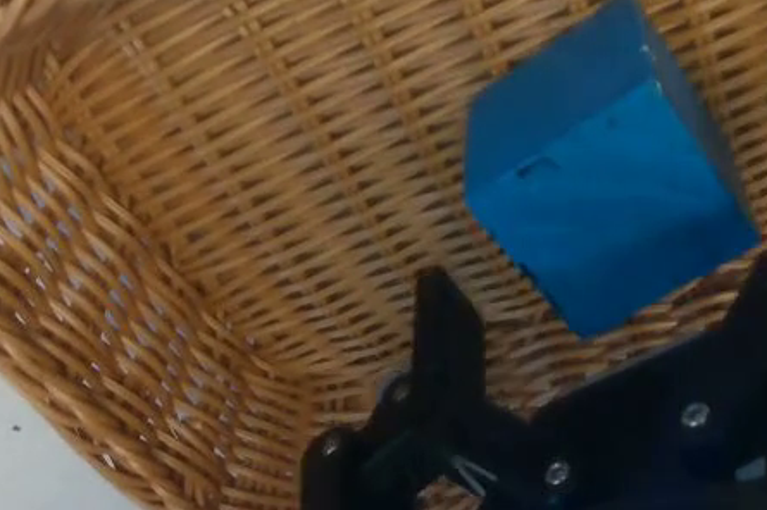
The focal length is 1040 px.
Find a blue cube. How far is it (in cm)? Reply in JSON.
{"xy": [602, 180], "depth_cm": 22.6}
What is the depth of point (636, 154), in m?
0.222
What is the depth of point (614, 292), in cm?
24.5
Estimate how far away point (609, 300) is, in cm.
24.6
